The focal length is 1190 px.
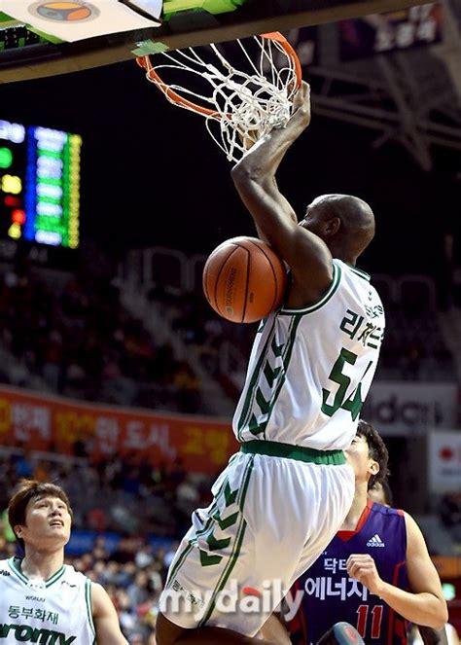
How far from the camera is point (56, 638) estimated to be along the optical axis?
5324mm

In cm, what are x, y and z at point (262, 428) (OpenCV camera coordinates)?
(11, 38, 430)

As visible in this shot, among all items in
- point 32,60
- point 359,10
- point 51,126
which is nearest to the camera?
point 359,10

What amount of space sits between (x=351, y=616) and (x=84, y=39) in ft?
8.84

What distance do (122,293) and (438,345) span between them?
6.49 m

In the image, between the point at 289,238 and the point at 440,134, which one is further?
the point at 440,134

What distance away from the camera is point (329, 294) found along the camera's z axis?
14.2 feet

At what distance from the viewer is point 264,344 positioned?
4406 mm

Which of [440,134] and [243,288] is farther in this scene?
[440,134]

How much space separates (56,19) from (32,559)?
2.46m

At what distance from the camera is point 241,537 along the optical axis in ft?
13.8

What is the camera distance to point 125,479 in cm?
1805

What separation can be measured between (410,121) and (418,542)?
1845 centimetres

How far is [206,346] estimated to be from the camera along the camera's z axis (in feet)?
72.6

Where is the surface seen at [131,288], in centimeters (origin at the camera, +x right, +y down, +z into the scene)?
(-185, -64, 2233)

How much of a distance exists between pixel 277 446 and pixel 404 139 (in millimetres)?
20030

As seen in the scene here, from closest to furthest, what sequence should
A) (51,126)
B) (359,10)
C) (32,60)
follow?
(359,10), (32,60), (51,126)

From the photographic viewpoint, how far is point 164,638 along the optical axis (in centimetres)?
431

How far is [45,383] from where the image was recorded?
731 inches

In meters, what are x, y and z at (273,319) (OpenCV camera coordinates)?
(0.16, -0.01, 4.41)

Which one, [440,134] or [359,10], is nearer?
[359,10]

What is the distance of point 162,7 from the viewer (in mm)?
4586

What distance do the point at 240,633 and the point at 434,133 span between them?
2097cm
